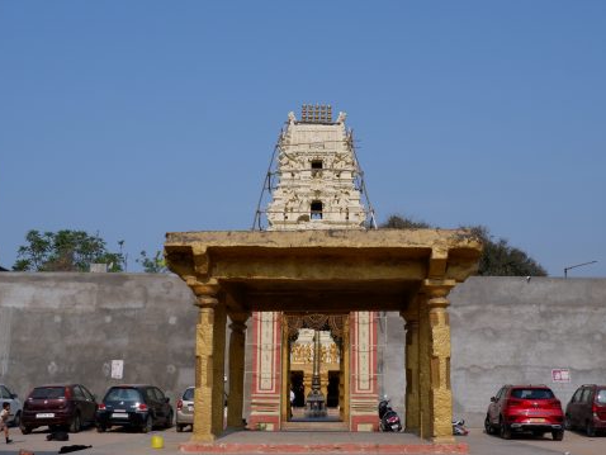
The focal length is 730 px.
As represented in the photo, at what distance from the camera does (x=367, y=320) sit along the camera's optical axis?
2282 cm

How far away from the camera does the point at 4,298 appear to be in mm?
26512

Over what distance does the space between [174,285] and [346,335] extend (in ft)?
23.5

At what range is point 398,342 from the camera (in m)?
25.0

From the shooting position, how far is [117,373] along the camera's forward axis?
85.3 feet

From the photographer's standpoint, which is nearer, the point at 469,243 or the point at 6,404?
the point at 469,243

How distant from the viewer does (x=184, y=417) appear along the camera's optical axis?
22096 mm

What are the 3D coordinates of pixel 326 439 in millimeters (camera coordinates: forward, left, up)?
(10431, -339, -3062)

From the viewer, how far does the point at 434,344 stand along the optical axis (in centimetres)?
994

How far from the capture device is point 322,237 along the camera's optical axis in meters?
9.84

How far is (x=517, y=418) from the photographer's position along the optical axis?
19804 millimetres

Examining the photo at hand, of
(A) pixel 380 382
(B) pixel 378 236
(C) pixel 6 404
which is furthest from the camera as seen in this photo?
(A) pixel 380 382

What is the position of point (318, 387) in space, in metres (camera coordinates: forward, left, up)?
(34.76, -0.76, -7.67)

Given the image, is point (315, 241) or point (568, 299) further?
point (568, 299)

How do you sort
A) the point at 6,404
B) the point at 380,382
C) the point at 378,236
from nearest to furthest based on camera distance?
1. the point at 378,236
2. the point at 6,404
3. the point at 380,382

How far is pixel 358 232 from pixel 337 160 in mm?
16947

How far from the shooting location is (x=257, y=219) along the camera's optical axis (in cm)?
2462

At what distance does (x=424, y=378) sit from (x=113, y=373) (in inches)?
689

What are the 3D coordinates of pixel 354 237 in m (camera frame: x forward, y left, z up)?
(9.81, -0.69, -0.14)

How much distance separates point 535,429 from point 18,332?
17.9 metres

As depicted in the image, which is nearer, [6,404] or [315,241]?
[315,241]

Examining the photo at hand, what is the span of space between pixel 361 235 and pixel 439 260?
3.59 feet

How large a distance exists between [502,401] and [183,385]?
11.3 metres
